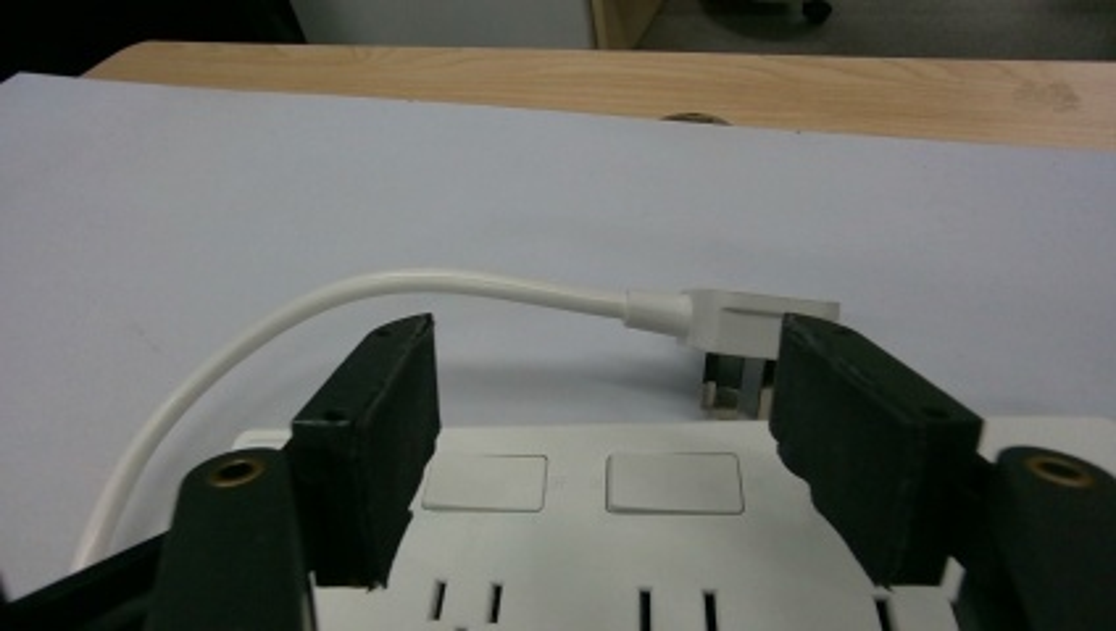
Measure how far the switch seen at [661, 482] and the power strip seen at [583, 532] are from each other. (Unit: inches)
It's about 0.8 inches.

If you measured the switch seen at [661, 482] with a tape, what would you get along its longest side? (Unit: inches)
Roughly 1.1 inches at its longest.

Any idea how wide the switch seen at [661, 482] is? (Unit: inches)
Around 0.5 inches, I'd say.

